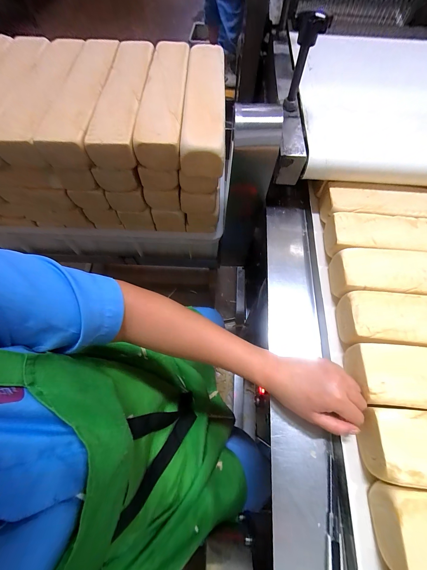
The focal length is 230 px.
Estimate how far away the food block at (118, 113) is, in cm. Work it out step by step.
Opposite edges: (126, 41), (106, 169)
Physical size ≈ 25.8 cm
Size in the image = sqrt((126 - 106)^2 + (169 - 41)^2) = 130 px
Distance from the camera = focal length * physical size / size in the image = 230 * 25.8 / 130 = 45.6 cm
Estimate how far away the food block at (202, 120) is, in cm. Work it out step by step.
Opposite edges: (203, 44), (202, 176)
Physical size ≈ 26.4 cm
Size in the image = sqrt((203 - 202)^2 + (176 - 44)^2) = 132 px
Distance from the camera = focal length * physical size / size in the image = 230 * 26.4 / 132 = 46.0 cm
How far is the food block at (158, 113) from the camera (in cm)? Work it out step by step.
Opposite edges: (166, 41), (154, 170)
Physical size ≈ 25.9 cm
Size in the image = sqrt((166 - 154)^2 + (170 - 41)^2) = 130 px
Distance from the camera = focal length * physical size / size in the image = 230 * 25.9 / 130 = 45.8 cm
